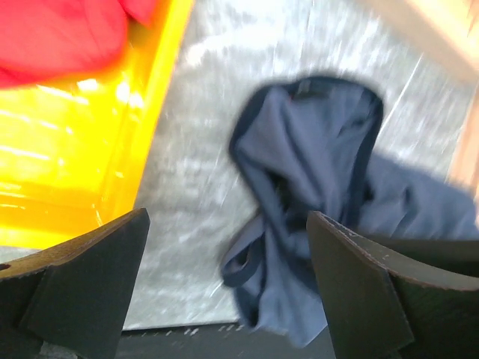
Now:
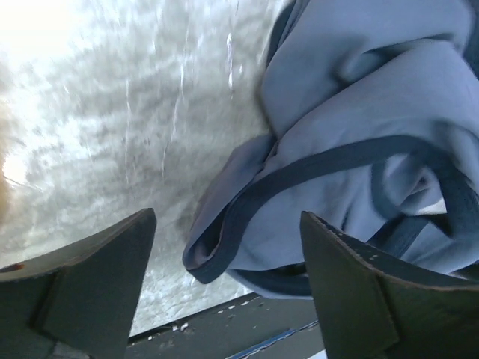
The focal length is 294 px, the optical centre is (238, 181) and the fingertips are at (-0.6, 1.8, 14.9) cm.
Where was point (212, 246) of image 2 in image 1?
[243, 262]
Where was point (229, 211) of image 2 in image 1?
[252, 244]
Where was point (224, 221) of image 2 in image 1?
[251, 250]
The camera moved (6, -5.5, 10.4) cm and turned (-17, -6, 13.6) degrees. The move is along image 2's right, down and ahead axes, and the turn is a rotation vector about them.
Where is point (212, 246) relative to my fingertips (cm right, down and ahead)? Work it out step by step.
Match in image 1: (243, 262)
Lens distortion: small
Without the rotation = (243, 262) rotated by (17, 6, -13.6) degrees = (281, 167)
Shift in y = 167 − 246 = -79 px
Pixels from centre = 167 − 181 = -14 px
Depth = (focal length × move down − pixels from centre × move ahead) ÷ shift = (294 × (-5.5) − (-14) × 10.4) ÷ (-79) = (-1617 − (-145.6)) ÷ (-79) = -1471.4 ÷ (-79) = 18.6 cm
Right of the camera = (x − centre x) × depth ÷ focal length = (212 − 238) × 18.6 ÷ 294 = -1.6 cm
Down from the camera = (y − centre y) × depth ÷ focal length = (246 − 181) × 18.6 ÷ 294 = 4.1 cm
Offset = (right, down, depth) − fingertips = (-1.6, 4.1, 18.6) − (-0.6, 1.8, 14.9) = (-1.0, 2.3, 3.7) cm
Is that point where the fingertips would close? no
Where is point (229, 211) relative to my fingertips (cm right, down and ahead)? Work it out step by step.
Match in image 1: (252, 244)
Lens distortion: small
Without the rotation = (252, 244) rotated by (17, 6, -13.6) degrees = (287, 148)
Shift in y = 148 − 211 = -63 px
Pixels from centre = 148 − 181 = -33 px
Depth = (focal length × move down − pixels from centre × move ahead) ÷ shift = (294 × (-5.5) − (-33) × 10.4) ÷ (-63) = (-1617 − (-343.2)) ÷ (-63) = -1273.8 ÷ (-63) = 20.2 cm
Right of the camera = (x − centre x) × depth ÷ focal length = (229 − 238) × 20.2 ÷ 294 = -0.6 cm
Down from the camera = (y − centre y) × depth ÷ focal length = (211 − 181) × 20.2 ÷ 294 = 2.1 cm
Offset = (right, down, depth) − fingertips = (-0.6, 2.1, 20.2) − (-0.6, 1.8, 14.9) = (0.0, 0.3, 5.3) cm
Is that point where the fingertips would close? no
